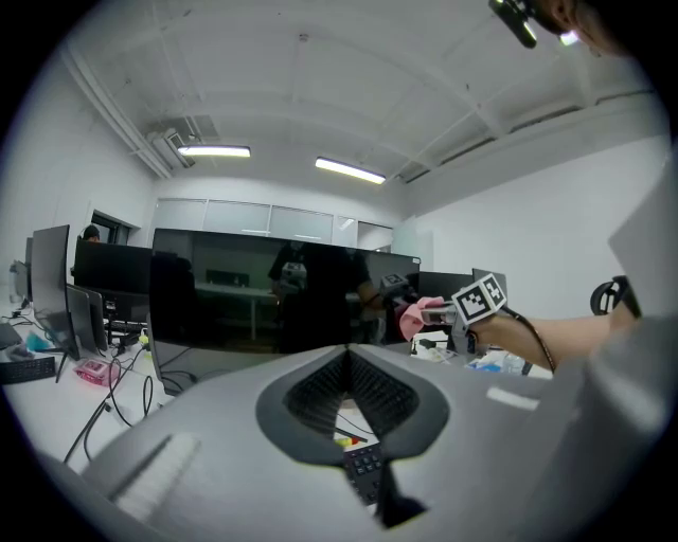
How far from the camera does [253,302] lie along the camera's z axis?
270 millimetres

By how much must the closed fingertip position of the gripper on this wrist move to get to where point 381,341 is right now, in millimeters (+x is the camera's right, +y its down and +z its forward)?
(89, 123, 248)

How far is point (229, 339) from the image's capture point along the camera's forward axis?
0.252m

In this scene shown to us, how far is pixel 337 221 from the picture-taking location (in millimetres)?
3009

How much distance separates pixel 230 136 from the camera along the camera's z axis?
2151mm

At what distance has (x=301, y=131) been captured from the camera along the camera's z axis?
7.509 feet

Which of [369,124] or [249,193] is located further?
[249,193]

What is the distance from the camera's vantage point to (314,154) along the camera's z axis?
286.0 centimetres

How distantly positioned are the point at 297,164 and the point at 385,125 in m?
1.759

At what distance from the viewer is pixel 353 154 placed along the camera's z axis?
2.837 metres

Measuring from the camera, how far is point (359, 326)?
33.9cm

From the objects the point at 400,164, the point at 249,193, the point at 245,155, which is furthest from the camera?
the point at 400,164

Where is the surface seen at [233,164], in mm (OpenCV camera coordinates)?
(-2035, -1961, 2356)

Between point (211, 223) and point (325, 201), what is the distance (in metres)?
2.116

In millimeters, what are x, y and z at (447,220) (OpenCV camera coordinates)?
(1866, -837, 2443)

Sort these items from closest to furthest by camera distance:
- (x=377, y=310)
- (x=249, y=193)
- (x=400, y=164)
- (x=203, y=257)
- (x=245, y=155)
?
1. (x=203, y=257)
2. (x=377, y=310)
3. (x=245, y=155)
4. (x=249, y=193)
5. (x=400, y=164)

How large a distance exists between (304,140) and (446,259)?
3369mm

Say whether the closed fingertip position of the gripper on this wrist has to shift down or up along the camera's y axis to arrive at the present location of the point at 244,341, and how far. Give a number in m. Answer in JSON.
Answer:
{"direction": "down", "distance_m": 0.087}

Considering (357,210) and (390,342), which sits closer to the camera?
(390,342)

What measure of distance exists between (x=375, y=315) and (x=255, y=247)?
0.953 feet

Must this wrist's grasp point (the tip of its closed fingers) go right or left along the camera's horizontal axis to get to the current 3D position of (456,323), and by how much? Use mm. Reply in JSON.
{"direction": "right", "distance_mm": 223}

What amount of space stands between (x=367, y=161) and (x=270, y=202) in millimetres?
2175

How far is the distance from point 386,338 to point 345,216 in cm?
295.8

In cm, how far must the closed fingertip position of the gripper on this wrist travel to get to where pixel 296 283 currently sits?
21.1

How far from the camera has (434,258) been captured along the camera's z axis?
8.687 feet

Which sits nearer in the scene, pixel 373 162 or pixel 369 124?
pixel 369 124

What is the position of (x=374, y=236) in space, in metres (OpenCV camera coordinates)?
(0.704, -0.674, 3.317)
